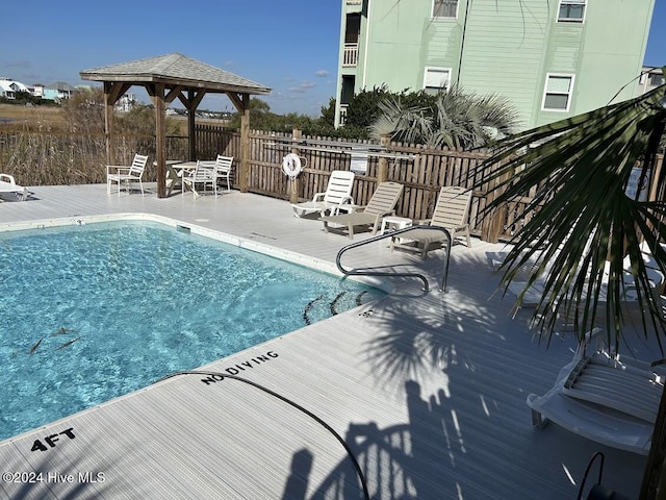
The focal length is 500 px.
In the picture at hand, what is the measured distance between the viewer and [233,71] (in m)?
13.3

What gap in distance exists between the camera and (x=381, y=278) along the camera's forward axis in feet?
21.1

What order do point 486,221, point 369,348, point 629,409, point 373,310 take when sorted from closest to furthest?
point 629,409 → point 369,348 → point 373,310 → point 486,221

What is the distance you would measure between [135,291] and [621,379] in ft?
17.4

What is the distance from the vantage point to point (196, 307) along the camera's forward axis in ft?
19.2

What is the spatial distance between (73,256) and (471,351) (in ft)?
19.5

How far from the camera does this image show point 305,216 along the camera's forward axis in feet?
34.6

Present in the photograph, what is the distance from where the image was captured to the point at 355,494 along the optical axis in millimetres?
2514

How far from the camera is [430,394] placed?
3.56 meters

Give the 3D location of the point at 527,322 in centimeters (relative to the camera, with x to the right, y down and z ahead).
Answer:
(201, 75, 521)

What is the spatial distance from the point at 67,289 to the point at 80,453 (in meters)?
4.03

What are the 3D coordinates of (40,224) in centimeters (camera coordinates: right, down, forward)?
(-497, -43, 852)

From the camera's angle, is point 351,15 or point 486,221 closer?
point 486,221

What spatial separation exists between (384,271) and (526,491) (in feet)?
13.9

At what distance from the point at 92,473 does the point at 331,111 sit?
23830 millimetres

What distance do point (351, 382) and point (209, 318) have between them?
8.04 feet

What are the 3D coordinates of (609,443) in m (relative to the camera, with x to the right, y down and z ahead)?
(1.41, 0.98, 2.56)

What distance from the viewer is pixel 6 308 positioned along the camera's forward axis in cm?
545

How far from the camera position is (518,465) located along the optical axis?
282 cm

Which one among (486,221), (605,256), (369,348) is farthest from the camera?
(486,221)

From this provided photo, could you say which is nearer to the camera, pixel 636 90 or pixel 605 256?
pixel 605 256

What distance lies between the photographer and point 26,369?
4316 millimetres

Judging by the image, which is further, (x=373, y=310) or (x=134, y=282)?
(x=134, y=282)
